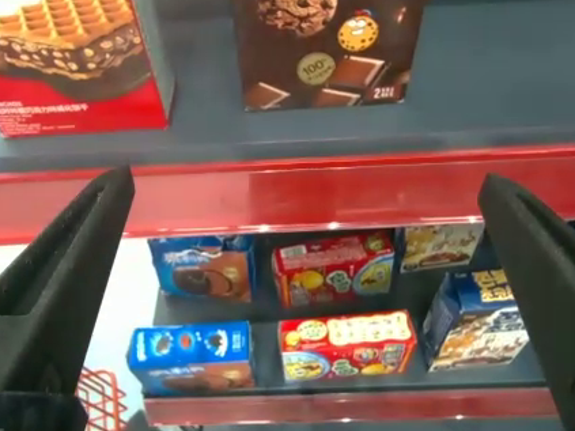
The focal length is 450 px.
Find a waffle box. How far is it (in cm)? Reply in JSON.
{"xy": [53, 42], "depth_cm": 20.4}
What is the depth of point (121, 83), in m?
0.222
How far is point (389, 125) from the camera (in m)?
0.233
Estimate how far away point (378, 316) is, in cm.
50.7
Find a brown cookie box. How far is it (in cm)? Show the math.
Position in the image: (332, 29)
Edge pixels: (237, 36), (417, 36)
Apparent size = 417 - 237 = 180 px
True size ≈ 8.7 cm
Distance from the camera = focal length × true size / apparent size = 450 × 8.7 / 180 = 21.7 cm
